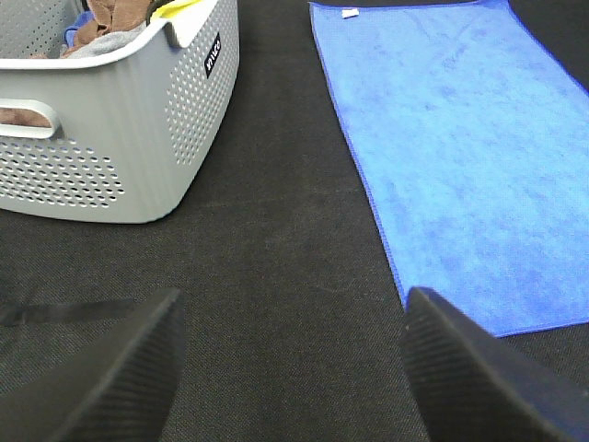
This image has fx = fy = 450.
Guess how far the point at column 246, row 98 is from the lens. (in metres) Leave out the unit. 0.58
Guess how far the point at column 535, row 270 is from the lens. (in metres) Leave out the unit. 0.42
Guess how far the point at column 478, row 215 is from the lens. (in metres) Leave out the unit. 0.47
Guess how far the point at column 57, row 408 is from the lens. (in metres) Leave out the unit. 0.07
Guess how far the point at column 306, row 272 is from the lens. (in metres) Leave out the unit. 0.42
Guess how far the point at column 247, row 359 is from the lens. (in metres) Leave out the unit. 0.36
